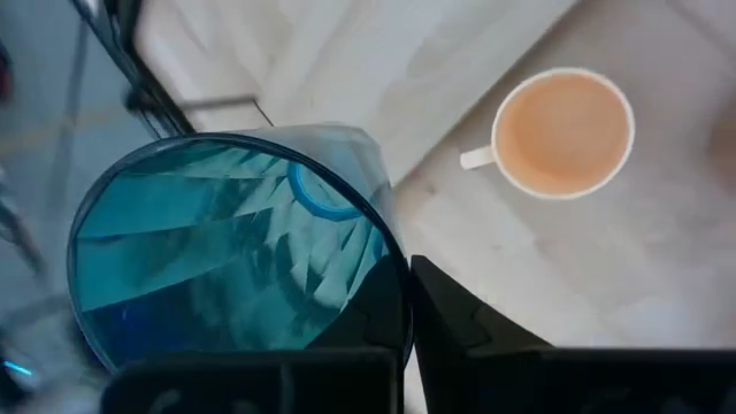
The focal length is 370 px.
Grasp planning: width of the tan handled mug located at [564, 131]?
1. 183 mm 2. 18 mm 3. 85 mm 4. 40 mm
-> 3
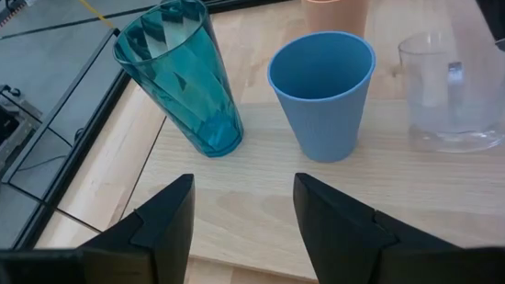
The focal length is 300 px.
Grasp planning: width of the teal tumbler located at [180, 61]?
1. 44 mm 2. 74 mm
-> 2
